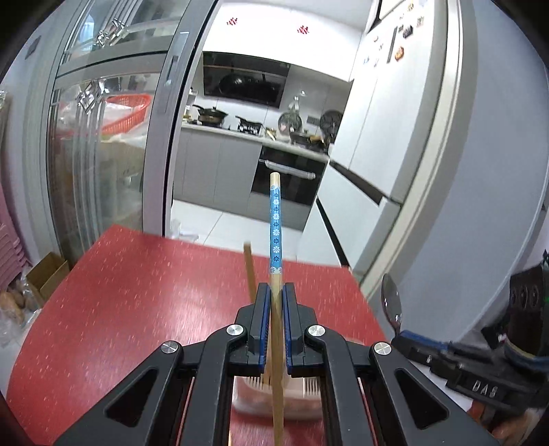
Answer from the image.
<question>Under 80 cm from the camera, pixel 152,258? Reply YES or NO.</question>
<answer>YES</answer>
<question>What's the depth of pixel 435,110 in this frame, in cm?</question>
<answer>41.5 cm</answer>
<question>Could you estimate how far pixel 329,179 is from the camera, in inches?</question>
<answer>49.6 in</answer>
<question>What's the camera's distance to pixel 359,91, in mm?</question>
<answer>976 mm</answer>
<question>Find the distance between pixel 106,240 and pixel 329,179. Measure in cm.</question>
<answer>119.4 cm</answer>
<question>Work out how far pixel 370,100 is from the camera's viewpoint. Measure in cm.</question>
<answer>79.8 cm</answer>
